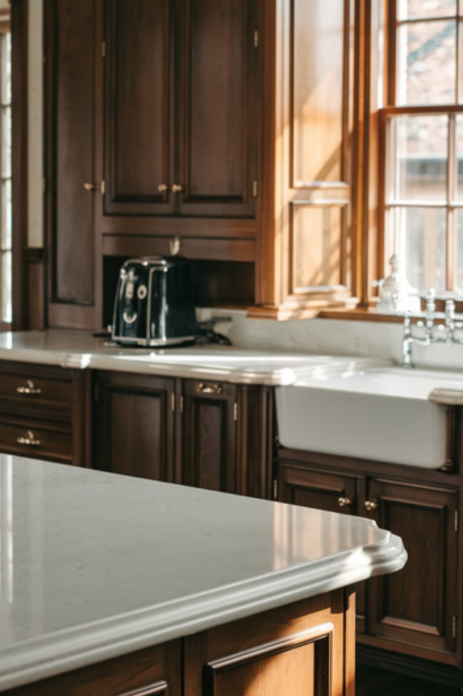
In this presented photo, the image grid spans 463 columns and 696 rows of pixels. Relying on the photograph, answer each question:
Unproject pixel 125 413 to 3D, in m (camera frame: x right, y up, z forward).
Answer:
(-0.37, -0.23, 4.31)

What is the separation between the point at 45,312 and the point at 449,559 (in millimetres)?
2427

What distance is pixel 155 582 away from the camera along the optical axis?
156 centimetres

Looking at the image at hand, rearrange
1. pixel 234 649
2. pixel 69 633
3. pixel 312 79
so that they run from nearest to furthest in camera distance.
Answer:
pixel 69 633 < pixel 234 649 < pixel 312 79

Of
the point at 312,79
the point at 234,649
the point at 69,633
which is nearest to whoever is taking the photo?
the point at 69,633

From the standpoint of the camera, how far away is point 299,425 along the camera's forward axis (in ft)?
12.5

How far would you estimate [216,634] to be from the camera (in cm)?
161

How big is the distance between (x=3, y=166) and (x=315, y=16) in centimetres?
202

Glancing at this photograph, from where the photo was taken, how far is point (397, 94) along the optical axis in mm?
4470

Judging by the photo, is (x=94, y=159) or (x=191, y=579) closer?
(x=191, y=579)

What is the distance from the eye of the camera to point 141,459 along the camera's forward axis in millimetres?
4286

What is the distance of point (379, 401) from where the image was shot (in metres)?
3.62

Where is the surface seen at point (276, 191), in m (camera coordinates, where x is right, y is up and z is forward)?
(0.15, 0.53, 4.20)

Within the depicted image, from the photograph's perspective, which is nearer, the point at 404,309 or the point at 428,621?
the point at 428,621

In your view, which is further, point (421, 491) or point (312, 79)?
point (312, 79)

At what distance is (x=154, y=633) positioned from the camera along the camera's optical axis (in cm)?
144

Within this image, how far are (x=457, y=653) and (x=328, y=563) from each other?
79.8 inches

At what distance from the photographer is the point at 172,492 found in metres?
2.12

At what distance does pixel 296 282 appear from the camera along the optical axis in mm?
4276

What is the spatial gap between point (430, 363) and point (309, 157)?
84 cm

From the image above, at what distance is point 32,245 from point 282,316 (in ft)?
5.58

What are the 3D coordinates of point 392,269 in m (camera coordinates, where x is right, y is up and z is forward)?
(0.57, 0.28, 4.36)

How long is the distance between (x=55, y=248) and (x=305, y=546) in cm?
364
